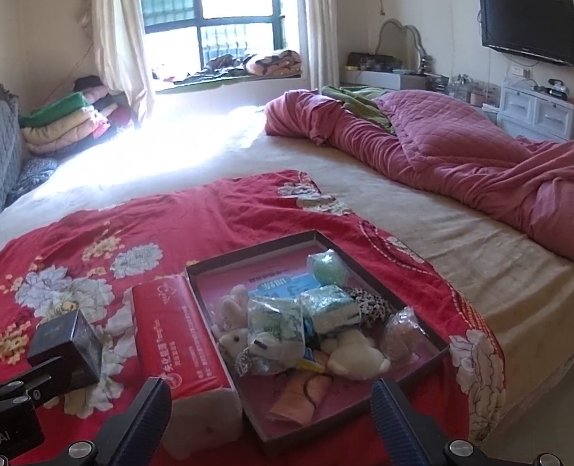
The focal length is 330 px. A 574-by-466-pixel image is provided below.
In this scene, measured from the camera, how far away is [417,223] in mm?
632

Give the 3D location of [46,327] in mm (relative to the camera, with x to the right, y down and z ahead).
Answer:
(-314, 108, 332)

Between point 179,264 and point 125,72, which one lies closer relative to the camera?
point 179,264

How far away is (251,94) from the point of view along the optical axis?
9.844 ft

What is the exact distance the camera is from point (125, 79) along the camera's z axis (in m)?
2.288

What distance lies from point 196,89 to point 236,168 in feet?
7.396

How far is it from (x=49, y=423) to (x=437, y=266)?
603mm

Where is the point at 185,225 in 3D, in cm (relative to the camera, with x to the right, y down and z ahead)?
(-21.0, -2.0, 66.6)

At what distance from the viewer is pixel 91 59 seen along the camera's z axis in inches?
85.64

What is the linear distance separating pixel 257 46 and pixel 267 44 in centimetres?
11.9

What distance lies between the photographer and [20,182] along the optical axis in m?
1.216

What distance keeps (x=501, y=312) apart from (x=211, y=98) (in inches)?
118.11

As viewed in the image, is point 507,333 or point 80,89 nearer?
point 507,333

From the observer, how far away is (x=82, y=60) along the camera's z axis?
214.1 centimetres

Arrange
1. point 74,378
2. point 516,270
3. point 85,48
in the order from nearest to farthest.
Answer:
point 74,378
point 516,270
point 85,48

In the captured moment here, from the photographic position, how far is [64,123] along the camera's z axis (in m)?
1.591

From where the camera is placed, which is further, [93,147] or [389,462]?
[93,147]

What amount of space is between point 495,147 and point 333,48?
2.636 metres

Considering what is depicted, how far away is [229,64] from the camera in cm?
323.1

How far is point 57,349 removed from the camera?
29.6 centimetres

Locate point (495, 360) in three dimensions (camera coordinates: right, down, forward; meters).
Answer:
(0.266, 0.146, 0.330)

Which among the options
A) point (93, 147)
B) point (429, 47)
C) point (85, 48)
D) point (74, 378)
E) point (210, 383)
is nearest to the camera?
point (210, 383)

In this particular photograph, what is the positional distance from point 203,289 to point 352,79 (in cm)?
319.4
